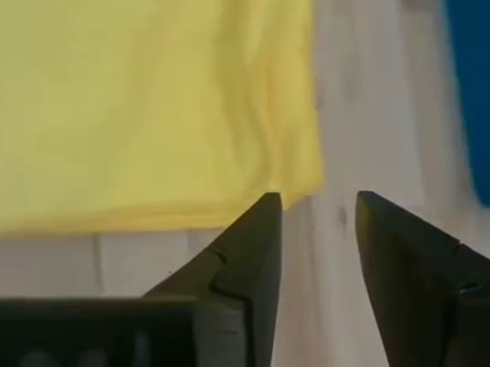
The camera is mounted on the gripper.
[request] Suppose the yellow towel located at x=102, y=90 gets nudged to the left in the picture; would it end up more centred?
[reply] no
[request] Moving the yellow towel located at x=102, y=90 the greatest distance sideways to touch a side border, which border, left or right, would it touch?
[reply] right
